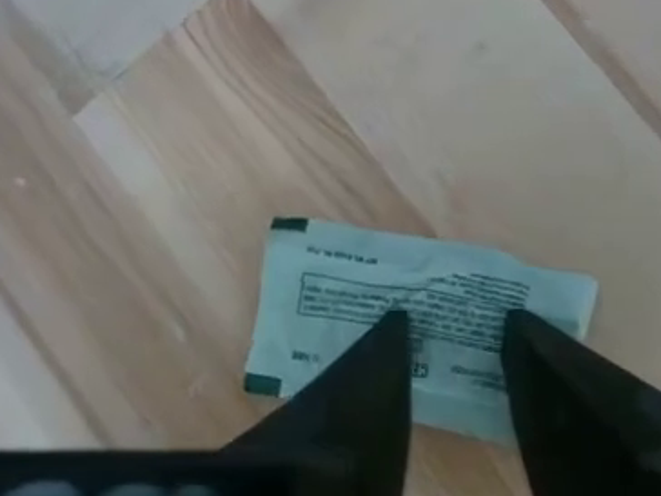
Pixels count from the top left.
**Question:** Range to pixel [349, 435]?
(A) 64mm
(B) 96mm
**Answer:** A

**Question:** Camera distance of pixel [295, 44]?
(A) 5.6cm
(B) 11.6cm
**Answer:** B

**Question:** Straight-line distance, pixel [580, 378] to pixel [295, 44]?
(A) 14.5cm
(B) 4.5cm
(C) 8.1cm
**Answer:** C

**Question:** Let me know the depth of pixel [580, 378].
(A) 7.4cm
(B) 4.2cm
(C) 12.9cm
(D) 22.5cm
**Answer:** A

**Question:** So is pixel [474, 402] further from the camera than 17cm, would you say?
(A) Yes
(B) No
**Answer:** B

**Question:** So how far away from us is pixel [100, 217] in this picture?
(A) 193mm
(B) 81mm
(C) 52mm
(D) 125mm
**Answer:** D

